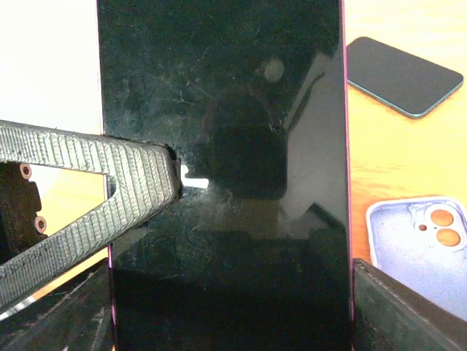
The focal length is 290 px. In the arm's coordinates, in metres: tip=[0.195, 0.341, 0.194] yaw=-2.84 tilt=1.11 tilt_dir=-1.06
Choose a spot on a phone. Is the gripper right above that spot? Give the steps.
Phone: pixel (411, 84)
Spot straight below the gripper: (233, 275)
Gap right in the picture ≈ 0.142 m
Gap up in the picture ≈ 0.238 m
Picture right, in the arm's axes = (cos(yaw), sin(yaw)) = (cos(-2.84), sin(-2.84)) = (-0.955, -0.297)
Picture up, in the arm's axes = (-sin(yaw), cos(yaw)) = (0.297, -0.955)
Move = gap right × picture right + gap up × picture up = 0.142 × (-0.955, -0.297) + 0.238 × (0.297, -0.955) = (-0.065, -0.269) m
New position = tip + move = (0.195, 0.341) + (-0.065, -0.269) = (0.130, 0.072) m
Length of the move = √((-0.065)² + (-0.269)²) = 0.277 m
Lined up (within 0.02 m)? 0.277 ≥ 0.02, so no
